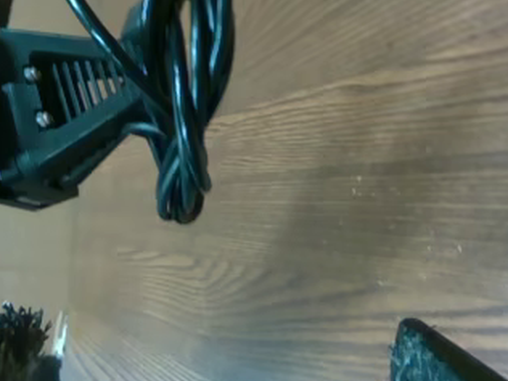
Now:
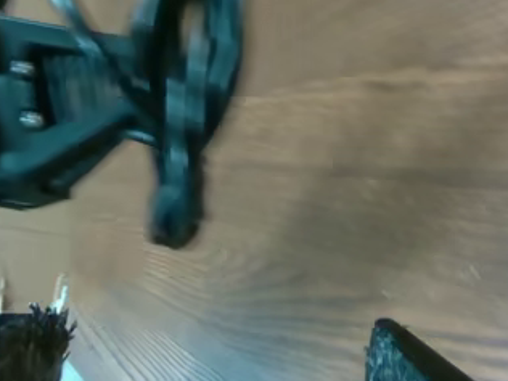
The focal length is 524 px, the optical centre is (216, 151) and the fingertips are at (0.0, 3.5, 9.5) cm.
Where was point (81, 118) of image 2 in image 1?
[89, 114]
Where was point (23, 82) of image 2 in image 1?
[34, 86]
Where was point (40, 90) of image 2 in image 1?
[50, 94]
